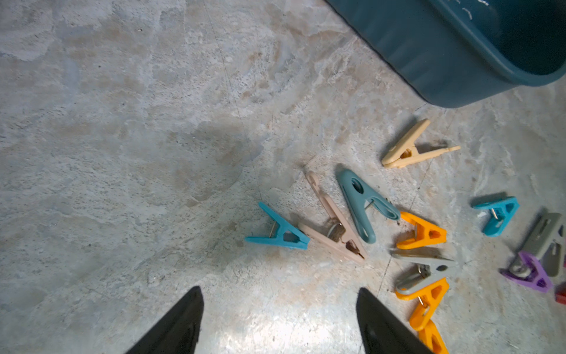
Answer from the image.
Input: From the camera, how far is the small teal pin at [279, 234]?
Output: 14.6cm.
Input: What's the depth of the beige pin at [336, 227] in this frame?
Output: 16.2cm.
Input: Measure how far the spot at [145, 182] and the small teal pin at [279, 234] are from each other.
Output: 10.3cm.
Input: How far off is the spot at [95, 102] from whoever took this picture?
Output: 14.2cm.
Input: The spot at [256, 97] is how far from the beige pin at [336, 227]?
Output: 12.0cm.
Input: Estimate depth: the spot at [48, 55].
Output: 14.0cm.
